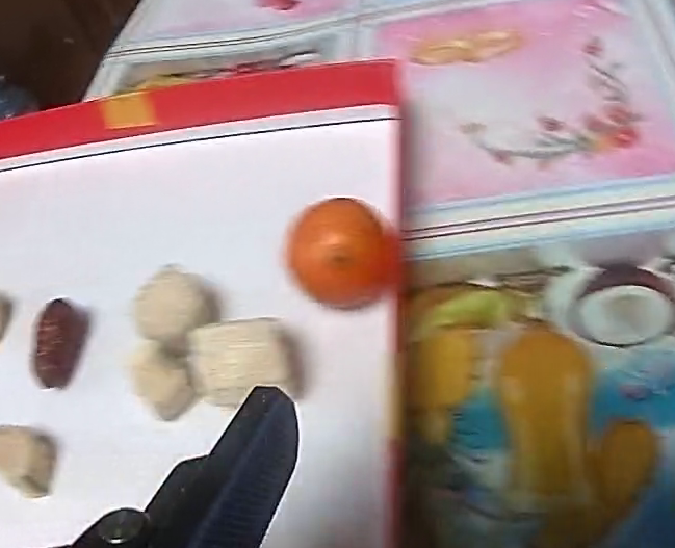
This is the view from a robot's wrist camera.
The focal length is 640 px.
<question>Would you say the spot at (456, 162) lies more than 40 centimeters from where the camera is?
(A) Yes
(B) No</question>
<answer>B</answer>
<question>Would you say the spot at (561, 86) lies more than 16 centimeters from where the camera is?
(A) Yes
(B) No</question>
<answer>A</answer>
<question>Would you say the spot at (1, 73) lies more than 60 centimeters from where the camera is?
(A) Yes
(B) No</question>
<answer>A</answer>
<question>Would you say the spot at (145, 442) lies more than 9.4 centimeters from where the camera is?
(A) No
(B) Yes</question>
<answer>B</answer>
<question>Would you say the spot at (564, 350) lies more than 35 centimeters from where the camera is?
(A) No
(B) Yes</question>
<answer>A</answer>
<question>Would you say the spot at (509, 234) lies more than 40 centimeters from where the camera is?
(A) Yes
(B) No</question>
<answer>B</answer>
